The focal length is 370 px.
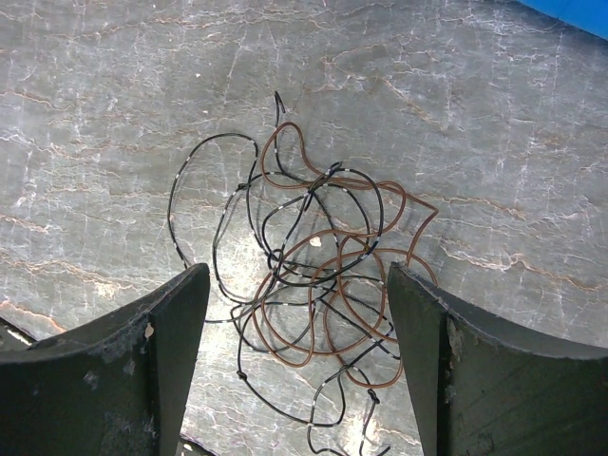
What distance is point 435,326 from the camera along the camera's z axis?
98 mm

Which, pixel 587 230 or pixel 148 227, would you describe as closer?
pixel 587 230

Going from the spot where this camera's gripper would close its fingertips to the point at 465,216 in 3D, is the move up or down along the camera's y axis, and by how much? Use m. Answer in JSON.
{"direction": "up", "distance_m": 0.025}

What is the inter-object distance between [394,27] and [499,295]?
0.17m

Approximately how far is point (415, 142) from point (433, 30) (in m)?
0.07

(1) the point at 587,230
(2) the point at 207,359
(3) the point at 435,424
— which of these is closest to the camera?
(3) the point at 435,424

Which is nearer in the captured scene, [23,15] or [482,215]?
[482,215]

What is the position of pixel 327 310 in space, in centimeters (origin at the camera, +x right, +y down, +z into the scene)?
(1.5, 4.8, 21.7)

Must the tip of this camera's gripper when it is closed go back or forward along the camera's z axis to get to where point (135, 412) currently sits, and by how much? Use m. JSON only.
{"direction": "back", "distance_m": 0.065}

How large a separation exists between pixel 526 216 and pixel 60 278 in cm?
30.4

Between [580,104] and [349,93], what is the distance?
0.406ft

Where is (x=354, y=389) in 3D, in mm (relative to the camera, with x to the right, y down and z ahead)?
(30, 93, 215)

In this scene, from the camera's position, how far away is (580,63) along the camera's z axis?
19.6 cm

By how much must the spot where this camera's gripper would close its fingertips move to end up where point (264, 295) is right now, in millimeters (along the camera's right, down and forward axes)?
(-21, 23, 78)

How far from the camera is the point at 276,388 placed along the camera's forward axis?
225 millimetres

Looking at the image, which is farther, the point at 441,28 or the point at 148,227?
the point at 148,227

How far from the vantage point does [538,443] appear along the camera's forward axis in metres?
0.06

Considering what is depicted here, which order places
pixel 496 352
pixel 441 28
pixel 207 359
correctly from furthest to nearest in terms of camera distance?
pixel 207 359 > pixel 441 28 > pixel 496 352

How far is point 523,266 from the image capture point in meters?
0.20

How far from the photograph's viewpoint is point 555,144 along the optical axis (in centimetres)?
19.7

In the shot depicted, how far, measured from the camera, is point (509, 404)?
64 mm

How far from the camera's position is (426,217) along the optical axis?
21.0 cm

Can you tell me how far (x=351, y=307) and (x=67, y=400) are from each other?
0.562 feet

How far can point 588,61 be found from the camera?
7.67 inches

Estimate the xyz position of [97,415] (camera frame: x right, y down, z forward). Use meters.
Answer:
(-0.038, 0.035, 0.069)

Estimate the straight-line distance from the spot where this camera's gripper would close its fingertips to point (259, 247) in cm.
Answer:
8.5

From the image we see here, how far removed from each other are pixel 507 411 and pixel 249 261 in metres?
0.18
